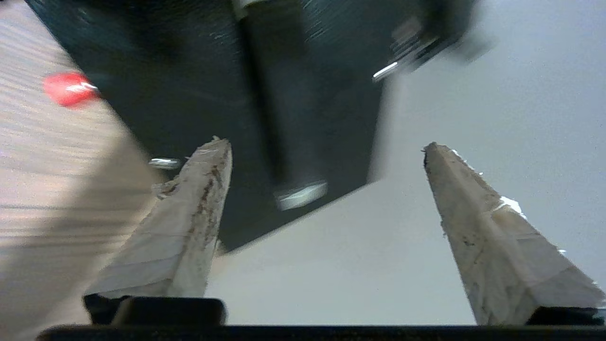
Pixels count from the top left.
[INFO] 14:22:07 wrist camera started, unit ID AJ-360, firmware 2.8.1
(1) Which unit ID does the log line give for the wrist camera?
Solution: AJ-360
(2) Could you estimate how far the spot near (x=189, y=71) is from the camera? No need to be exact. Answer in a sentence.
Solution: From the viewpoint of this photo, the spot near (x=189, y=71) is 6 inches away.
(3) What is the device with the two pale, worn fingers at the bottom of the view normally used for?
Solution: It is a gripper, used for grasping and picking things up.
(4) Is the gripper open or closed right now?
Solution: It is open.
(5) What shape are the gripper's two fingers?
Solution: They are wedge-like, tapering from a wide base to a narrow tip.
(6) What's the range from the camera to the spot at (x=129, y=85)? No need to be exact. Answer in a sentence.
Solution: Looking through the camera, the spot at (x=129, y=85) is about 5 inches away.
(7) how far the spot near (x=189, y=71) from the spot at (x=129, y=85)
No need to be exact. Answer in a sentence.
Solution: The Euclidean distance from the spot near (x=189, y=71) to the spot at (x=129, y=85) measures 1 inch.
